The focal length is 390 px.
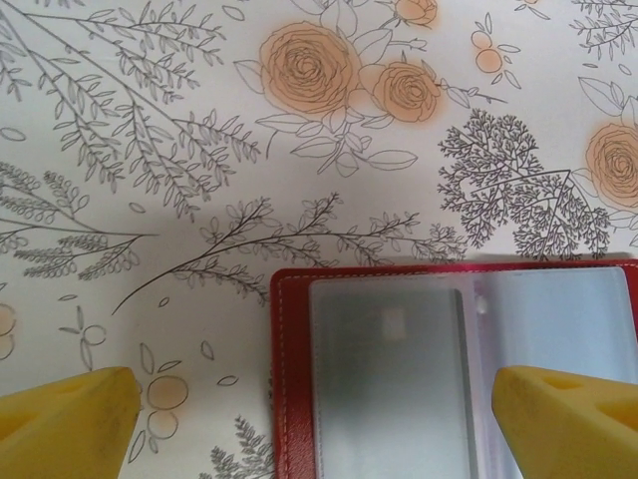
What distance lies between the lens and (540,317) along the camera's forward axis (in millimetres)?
148

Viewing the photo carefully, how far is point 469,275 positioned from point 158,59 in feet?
0.462

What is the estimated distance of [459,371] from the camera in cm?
13.7

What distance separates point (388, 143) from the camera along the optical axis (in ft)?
0.508

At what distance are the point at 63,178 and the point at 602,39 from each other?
239 mm

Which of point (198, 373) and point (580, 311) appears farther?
point (580, 311)

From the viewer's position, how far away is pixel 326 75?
15.4 cm

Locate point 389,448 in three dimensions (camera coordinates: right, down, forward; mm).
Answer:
(23, 71, 131)

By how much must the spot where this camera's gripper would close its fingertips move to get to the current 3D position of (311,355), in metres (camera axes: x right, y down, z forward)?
(-0.005, 0.005, 0.038)

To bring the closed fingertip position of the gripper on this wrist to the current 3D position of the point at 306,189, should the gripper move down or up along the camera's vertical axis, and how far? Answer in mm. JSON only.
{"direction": "up", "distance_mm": 53}

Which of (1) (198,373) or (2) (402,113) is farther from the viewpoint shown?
(2) (402,113)

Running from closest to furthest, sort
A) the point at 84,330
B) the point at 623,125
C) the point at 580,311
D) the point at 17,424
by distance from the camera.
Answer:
the point at 17,424 → the point at 84,330 → the point at 580,311 → the point at 623,125

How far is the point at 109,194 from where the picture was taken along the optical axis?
13.3 cm

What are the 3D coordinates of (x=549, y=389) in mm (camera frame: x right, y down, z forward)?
(47, 31, 79)

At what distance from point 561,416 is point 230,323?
99 millimetres

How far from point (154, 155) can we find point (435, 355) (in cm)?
12.2

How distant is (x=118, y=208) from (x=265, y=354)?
7.2 cm

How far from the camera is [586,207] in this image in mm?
168

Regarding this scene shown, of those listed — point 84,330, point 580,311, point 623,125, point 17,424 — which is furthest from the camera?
point 623,125

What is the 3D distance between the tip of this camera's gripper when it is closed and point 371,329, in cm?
4.2

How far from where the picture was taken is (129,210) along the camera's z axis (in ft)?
0.438

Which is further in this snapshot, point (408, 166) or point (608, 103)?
point (608, 103)

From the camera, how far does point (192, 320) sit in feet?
0.434

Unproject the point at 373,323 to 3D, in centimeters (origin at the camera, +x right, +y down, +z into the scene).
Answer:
(1.7, 2.9, 13.3)

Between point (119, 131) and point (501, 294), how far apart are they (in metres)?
0.152

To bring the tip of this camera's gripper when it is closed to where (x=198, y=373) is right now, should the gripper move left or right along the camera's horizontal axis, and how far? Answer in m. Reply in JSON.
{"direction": "left", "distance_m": 0.043}

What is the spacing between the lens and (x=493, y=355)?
0.464 ft
